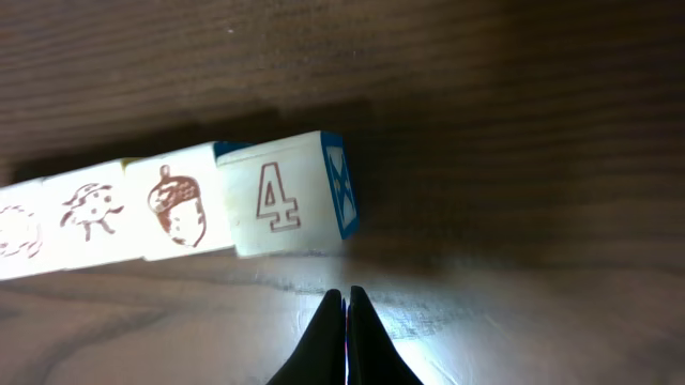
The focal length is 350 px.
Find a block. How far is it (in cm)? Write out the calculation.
Pixel: (289, 194)
Edge pixels: (276, 140), (300, 249)
Size in pixels = √((300 − 276)² + (249 − 140)²) = 112 px
Real size ≈ 2.9 cm
Distance = focal length × real size / size in pixels = 350 × 2.9 / 112 = 9.1 cm
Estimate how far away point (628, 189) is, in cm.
10.1
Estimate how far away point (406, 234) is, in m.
0.116
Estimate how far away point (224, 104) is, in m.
0.125
